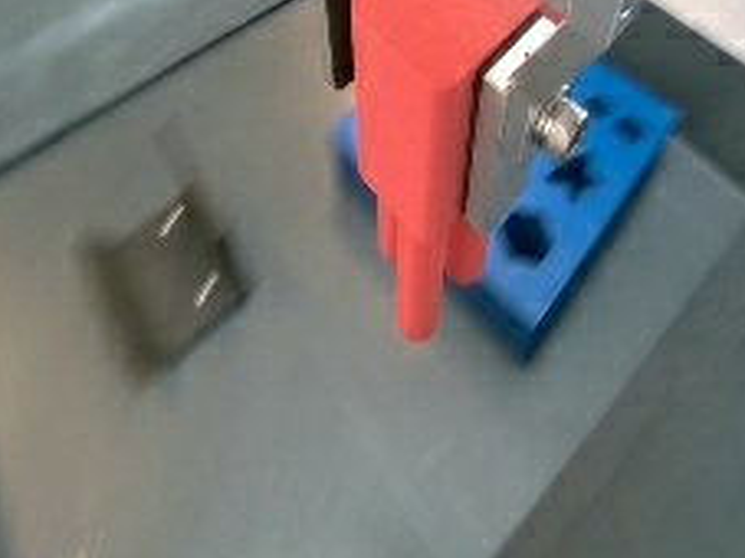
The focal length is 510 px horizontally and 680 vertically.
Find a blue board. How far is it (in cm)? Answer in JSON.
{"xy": [562, 218], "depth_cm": 41.8}
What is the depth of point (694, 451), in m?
0.313
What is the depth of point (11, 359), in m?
0.436
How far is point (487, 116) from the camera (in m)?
0.112
